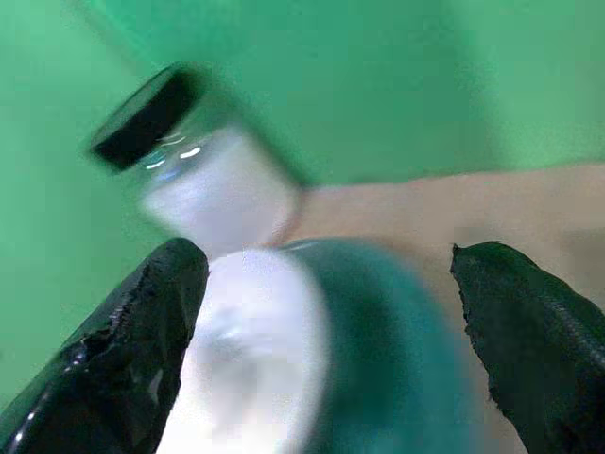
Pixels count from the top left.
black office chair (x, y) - no black office chair in view
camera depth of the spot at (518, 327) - 77 mm
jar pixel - (213, 181)
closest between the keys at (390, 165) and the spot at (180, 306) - keys not found
